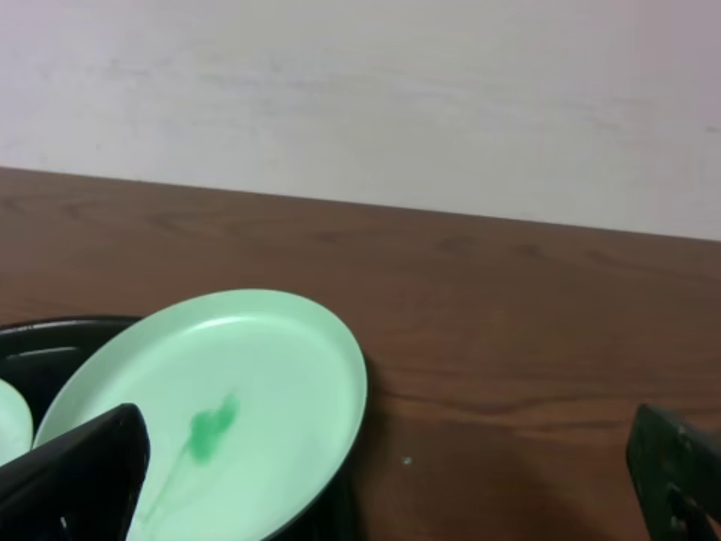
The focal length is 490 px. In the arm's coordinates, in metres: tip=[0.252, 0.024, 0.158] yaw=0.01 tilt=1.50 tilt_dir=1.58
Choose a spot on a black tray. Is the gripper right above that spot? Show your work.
Black tray: at (32, 353)
Where the gripper would land: below the image
Error right in the image ≈ -0.244 m
Error up in the image ≈ 0.200 m
Image right, in the arm's axes = (cos(yaw), sin(yaw)) = (cos(0.01), sin(0.01)) = (1.000, 0.010)
Image up, in the arm's axes = (-sin(yaw), cos(yaw)) = (-0.010, 1.000)
Move = error right × image right + error up × image up = -0.244 × (1.000, 0.010) + 0.200 × (-0.010, 1.000) = (-0.246, 0.198) m
New position = tip + move = (0.252, 0.024) + (-0.246, 0.198) = (0.006, 0.222) m
Distance to move = √((-0.246)² + 0.198²) = 0.316 m
Lined up (within 0.02 m)? 0.316 ≥ 0.02, so no
